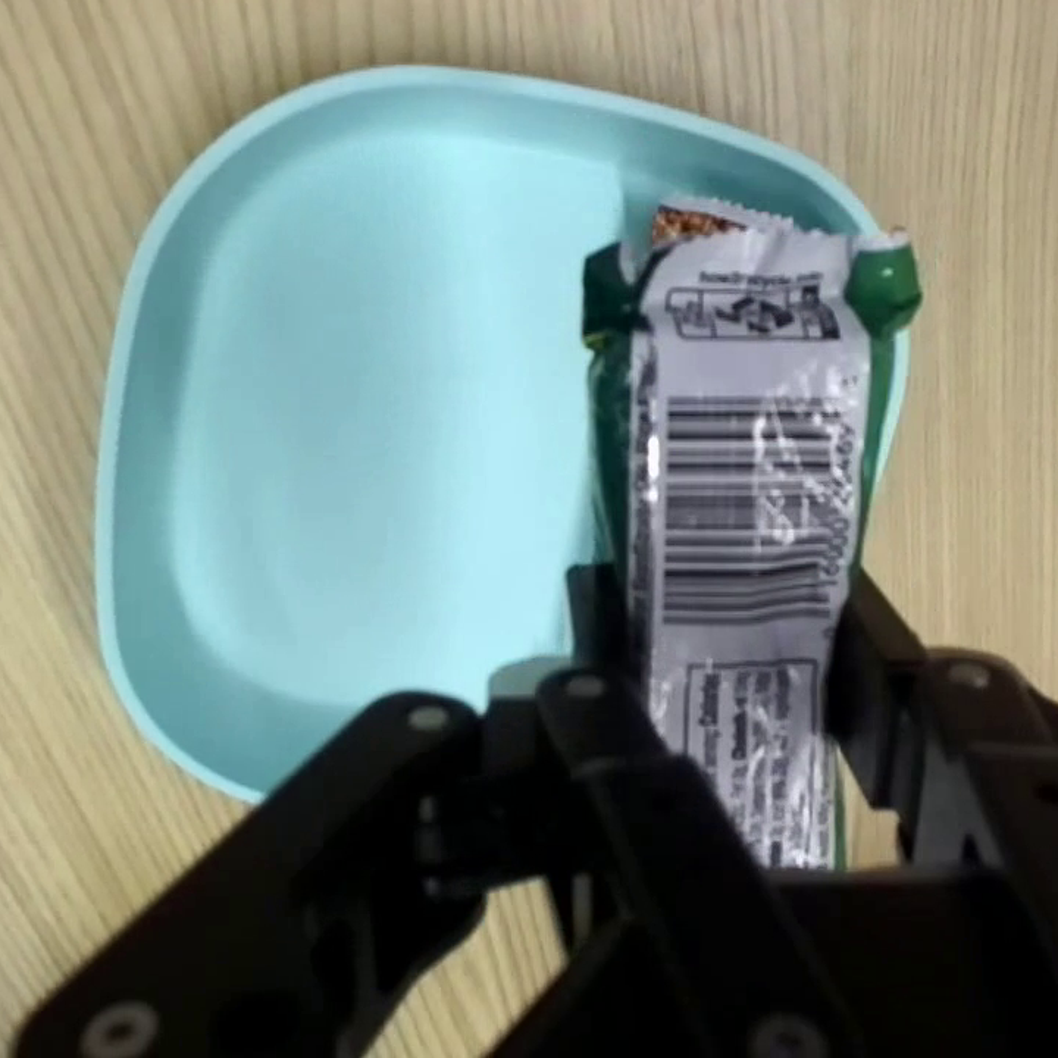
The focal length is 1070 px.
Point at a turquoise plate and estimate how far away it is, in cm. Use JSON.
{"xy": [378, 412], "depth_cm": 26.3}
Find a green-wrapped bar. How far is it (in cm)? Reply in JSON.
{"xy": [745, 470], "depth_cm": 14.5}
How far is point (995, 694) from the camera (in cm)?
12.0
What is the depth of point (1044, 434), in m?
0.32
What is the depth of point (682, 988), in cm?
7.3
